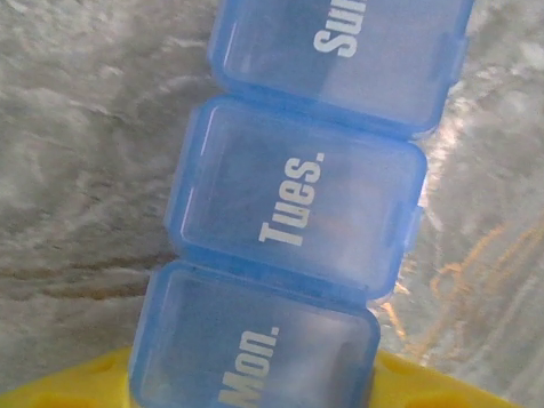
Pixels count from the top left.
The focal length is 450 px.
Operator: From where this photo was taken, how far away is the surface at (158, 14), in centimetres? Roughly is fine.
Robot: 9
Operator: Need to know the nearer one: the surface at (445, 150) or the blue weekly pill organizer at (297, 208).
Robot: blue weekly pill organizer at (297, 208)
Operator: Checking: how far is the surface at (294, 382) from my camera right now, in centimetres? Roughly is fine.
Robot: 7
